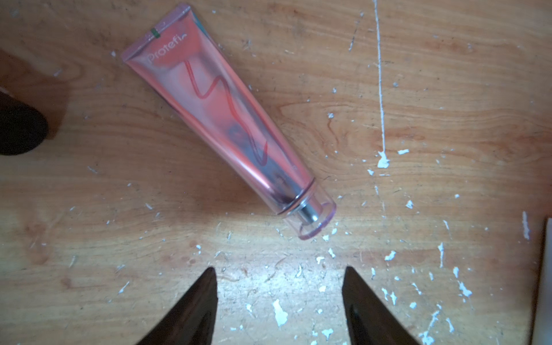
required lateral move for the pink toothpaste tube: left
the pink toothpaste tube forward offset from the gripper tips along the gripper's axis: 51 millimeters
